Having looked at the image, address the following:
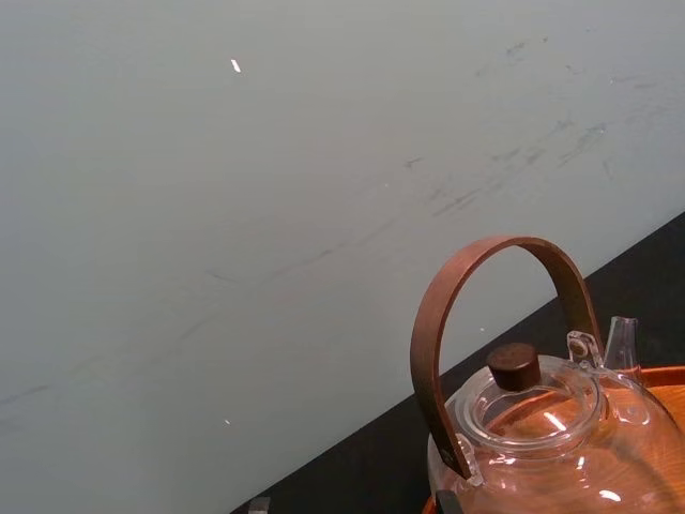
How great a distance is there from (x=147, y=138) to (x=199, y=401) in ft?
0.792

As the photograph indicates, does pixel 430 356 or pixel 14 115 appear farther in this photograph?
pixel 14 115

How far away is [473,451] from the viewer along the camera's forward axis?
0.217 meters

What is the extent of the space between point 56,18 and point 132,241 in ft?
0.581

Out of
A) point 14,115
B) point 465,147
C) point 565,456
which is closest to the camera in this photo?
point 565,456

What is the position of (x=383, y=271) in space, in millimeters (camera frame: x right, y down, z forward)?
(37, 14, 426)

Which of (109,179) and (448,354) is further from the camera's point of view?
(448,354)

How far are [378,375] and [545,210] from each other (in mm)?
258

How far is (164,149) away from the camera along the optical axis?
354mm

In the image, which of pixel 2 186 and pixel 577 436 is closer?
pixel 577 436

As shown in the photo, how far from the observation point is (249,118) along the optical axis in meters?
0.367

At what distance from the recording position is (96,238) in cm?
35.3

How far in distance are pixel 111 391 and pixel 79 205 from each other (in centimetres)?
16.7

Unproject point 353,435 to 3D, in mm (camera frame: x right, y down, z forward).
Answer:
(8, 186, 442)

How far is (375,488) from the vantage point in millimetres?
355

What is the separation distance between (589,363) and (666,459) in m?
0.058

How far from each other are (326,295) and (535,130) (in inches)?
11.09

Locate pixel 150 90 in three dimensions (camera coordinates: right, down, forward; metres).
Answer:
(-0.160, -0.136, 0.343)

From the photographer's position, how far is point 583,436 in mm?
195

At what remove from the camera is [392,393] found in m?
0.454

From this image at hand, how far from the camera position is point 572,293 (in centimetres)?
23.7

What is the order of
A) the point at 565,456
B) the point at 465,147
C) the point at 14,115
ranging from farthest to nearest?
1. the point at 465,147
2. the point at 14,115
3. the point at 565,456

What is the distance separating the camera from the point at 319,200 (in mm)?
396
